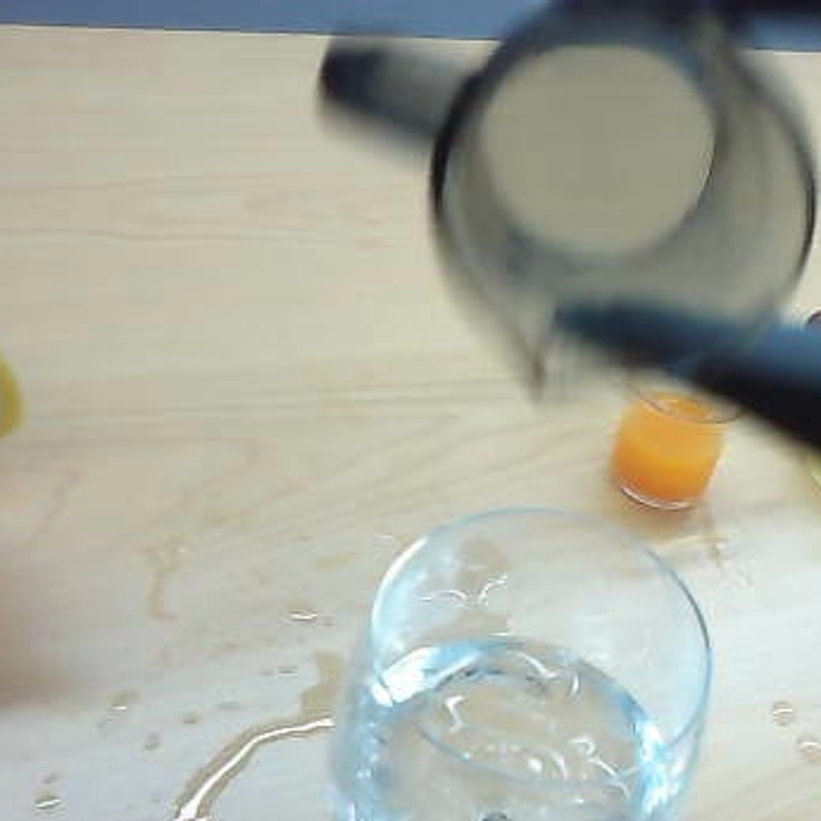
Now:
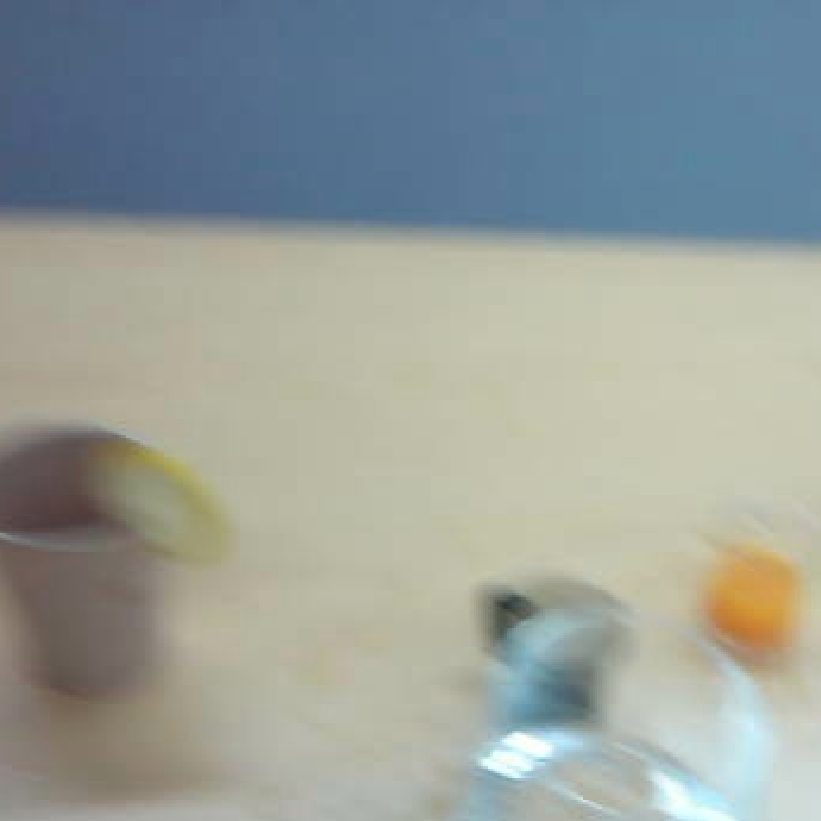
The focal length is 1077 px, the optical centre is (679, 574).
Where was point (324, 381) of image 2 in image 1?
[146, 200]
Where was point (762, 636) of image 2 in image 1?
[677, 492]
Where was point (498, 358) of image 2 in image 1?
[355, 167]
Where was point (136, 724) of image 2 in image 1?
out of view
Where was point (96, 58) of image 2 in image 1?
out of view
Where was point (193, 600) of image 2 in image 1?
[2, 474]
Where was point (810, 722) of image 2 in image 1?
[728, 582]
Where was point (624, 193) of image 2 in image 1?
out of view
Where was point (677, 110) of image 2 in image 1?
out of view
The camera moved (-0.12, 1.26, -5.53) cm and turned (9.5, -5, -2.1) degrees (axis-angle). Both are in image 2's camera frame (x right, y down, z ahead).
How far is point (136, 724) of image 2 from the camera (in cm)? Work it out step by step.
Same point in image 1: out of view, so can't triangulate
Depth by eye ≈ 45.4 cm
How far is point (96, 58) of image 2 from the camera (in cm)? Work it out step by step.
Same point in image 1: out of view, so can't triangulate
Depth by eye ≈ 151.0 cm
